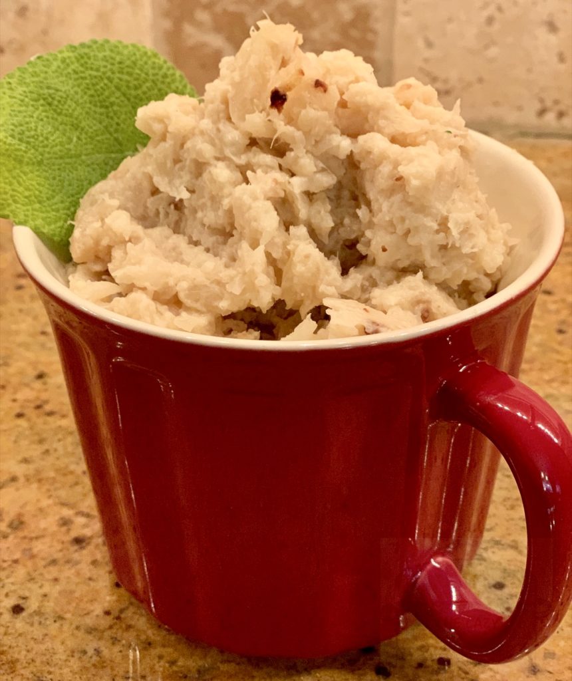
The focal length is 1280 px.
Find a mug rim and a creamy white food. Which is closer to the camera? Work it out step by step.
Mug rim: pixel (408, 334), depth ≈ 24.7 cm
Creamy white food: pixel (290, 204), depth ≈ 27.8 cm
Comparison: 24.7 < 27.8
Answer: mug rim
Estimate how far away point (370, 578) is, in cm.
28.4
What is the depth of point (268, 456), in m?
0.260
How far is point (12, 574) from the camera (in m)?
0.325
